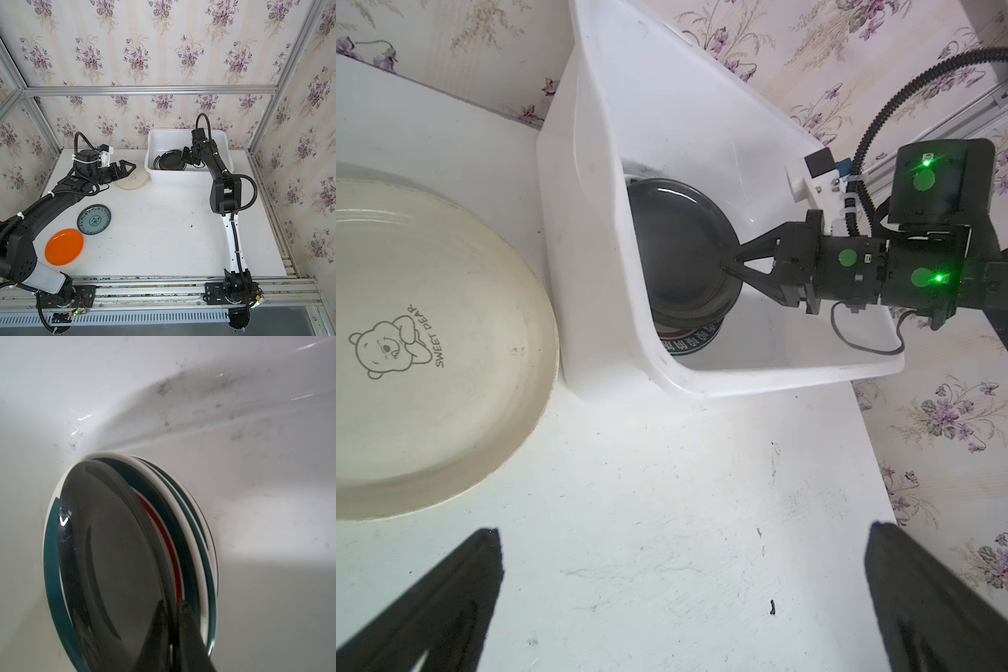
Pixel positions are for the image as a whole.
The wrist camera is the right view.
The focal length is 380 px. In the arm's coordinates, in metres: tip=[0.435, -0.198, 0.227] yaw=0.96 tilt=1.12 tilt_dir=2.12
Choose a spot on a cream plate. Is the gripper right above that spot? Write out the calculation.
Cream plate: pixel (349, 342)
Going straight down, the gripper lands at: (469, 555)
Gap right in the picture ≈ -0.096 m
Gap up in the picture ≈ 0.107 m
Picture right, in the arm's axes = (cos(yaw), sin(yaw)) = (cos(0.96), sin(0.96)) = (0.574, 0.819)
Picture up, in the arm's axes = (-sin(yaw), cos(yaw)) = (-0.819, 0.574)
Move = gap right * picture right + gap up * picture up = -0.096 * (0.574, 0.819) + 0.107 * (-0.819, 0.574) = (-0.143, -0.017) m
New position = tip + move = (0.435, -0.198) + (-0.143, -0.017) = (0.292, -0.215) m
Distance to move = sqrt((-0.143)^2 + (-0.017)^2) = 0.144 m
Lined up (within 0.02 m)? 0.144 >= 0.02, so no
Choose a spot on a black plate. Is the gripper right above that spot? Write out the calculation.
Black plate: pixel (681, 250)
Going straight down, the gripper lands at: (469, 555)
Gap right in the picture ≈ 0.122 m
Gap up in the picture ≈ 0.256 m
Picture right, in the arm's axes = (cos(yaw), sin(yaw)) = (cos(0.96), sin(0.96)) = (0.574, 0.819)
Picture up, in the arm's axes = (-sin(yaw), cos(yaw)) = (-0.819, 0.574)
Move = gap right * picture right + gap up * picture up = 0.122 * (0.574, 0.819) + 0.256 * (-0.819, 0.574) = (-0.140, 0.247) m
New position = tip + move = (0.435, -0.198) + (-0.140, 0.247) = (0.295, 0.049) m
Distance to move = sqrt((-0.140)^2 + 0.247^2) = 0.284 m
Lined up (within 0.02 m)? 0.284 >= 0.02, so no
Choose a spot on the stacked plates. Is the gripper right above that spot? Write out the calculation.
Stacked plates: pixel (692, 340)
Going straight down, the gripper lands at: (469, 555)
Gap right in the picture ≈ 0.146 m
Gap up in the picture ≈ 0.170 m
Picture right, in the arm's axes = (cos(yaw), sin(yaw)) = (cos(0.96), sin(0.96)) = (0.574, 0.819)
Picture up, in the arm's axes = (-sin(yaw), cos(yaw)) = (-0.819, 0.574)
Move = gap right * picture right + gap up * picture up = 0.146 * (0.574, 0.819) + 0.170 * (-0.819, 0.574) = (-0.055, 0.217) m
New position = tip + move = (0.435, -0.198) + (-0.055, 0.217) = (0.380, 0.019) m
Distance to move = sqrt((-0.055)^2 + 0.217^2) = 0.224 m
Lined up (within 0.02 m)? 0.224 >= 0.02, so no
